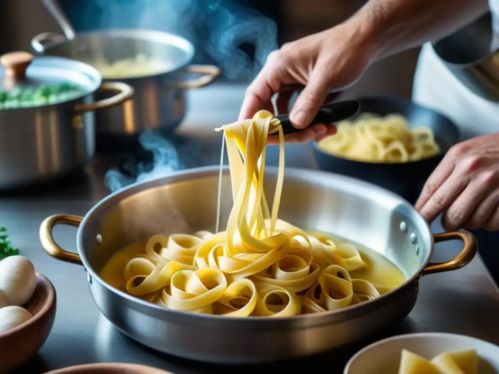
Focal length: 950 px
Q1. In this image, is the pile of pasta @ (250, 252) narrower than 50cm? Write 1 for yes and 0 for no.
A1. 1

Q2. width check, the dark metal bowl @ (396, 171) vs 40cm: is it wider
Write 1 for yes and 0 for no.
A2. 0

Q3. Let's figure out how wide the black tongs @ (324, 115) is.
A3. 2.3cm

Q4. Measure the straight-line distance from the dark metal bowl @ (396, 171) to the pile of pasta @ (250, 252).
A4. 27.1cm

